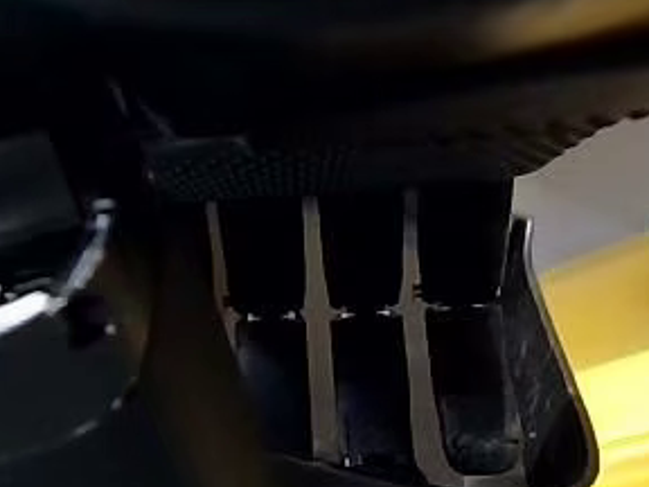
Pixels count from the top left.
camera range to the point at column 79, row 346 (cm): 5
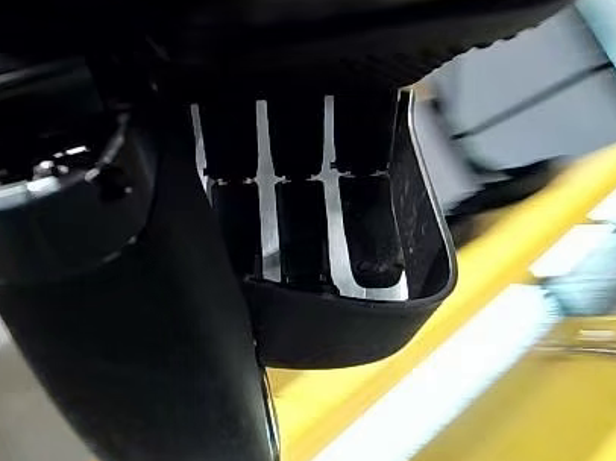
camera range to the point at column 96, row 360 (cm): 6
